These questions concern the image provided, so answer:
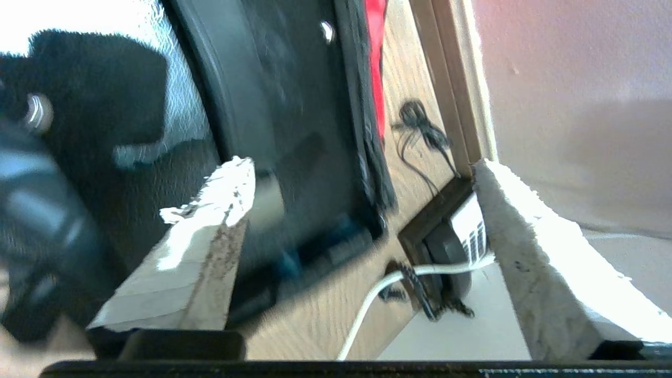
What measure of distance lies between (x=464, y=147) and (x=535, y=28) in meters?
0.21

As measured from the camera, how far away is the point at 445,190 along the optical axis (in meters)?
0.59

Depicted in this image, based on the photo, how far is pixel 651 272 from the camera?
1.461 ft

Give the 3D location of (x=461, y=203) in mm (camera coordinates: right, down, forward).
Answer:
(202, 20, 556)

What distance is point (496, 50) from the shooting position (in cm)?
38.9

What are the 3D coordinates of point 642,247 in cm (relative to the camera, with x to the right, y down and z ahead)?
(38.6, 7.0, 42.6)

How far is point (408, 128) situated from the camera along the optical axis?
0.49m

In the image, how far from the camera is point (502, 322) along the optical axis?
0.60 metres

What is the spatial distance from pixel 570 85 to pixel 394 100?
0.20 meters

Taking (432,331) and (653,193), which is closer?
(653,193)

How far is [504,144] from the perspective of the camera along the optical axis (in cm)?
47.9

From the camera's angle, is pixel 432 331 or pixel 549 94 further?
pixel 432 331

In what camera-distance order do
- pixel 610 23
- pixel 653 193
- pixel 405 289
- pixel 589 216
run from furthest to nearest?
pixel 405 289
pixel 589 216
pixel 653 193
pixel 610 23

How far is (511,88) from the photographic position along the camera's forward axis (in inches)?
16.11

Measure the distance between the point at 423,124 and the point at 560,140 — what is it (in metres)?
0.17

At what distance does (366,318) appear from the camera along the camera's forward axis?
57.4 centimetres

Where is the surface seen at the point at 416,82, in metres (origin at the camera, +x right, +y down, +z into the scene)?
(0.108, -0.150, 0.466)

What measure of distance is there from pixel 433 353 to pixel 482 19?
535mm

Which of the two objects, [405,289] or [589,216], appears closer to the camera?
[589,216]

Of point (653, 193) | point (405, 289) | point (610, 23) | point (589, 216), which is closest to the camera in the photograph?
point (610, 23)

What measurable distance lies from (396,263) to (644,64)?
40.1 centimetres

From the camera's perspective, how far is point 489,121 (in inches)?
18.50

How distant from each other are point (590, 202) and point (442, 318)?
0.34m
